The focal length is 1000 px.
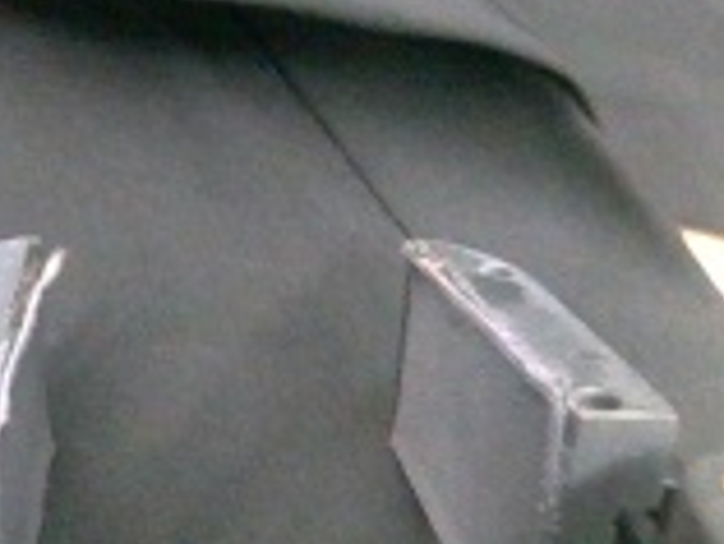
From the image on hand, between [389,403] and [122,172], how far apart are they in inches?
2.29

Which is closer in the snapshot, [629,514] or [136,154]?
[629,514]

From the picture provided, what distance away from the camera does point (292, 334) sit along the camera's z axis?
0.136 meters

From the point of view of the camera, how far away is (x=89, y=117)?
161mm

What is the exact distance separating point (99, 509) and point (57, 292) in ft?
0.124

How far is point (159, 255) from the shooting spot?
144 mm

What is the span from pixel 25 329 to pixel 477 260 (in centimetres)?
4.7

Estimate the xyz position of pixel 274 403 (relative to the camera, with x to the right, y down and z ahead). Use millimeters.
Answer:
(-11, 16, 126)

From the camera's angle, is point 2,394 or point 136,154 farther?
point 136,154

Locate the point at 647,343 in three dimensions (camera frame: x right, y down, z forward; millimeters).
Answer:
(38, 10, 153)

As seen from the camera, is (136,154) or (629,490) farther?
(136,154)

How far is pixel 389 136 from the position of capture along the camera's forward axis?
17.4 centimetres

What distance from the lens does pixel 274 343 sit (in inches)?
5.26

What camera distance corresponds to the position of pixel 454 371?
0.097 metres

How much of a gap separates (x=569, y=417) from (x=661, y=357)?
0.251 ft

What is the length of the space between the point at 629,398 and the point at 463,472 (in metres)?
0.021

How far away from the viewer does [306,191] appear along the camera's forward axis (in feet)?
0.536

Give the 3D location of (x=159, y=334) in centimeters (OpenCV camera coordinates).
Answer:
(-2.7, 0.8, 13.2)

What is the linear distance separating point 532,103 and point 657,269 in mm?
35

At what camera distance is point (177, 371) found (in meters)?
0.125

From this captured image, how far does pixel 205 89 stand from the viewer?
0.171 metres

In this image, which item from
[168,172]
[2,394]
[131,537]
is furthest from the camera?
[168,172]

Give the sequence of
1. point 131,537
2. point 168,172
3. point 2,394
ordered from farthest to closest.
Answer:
point 168,172, point 131,537, point 2,394
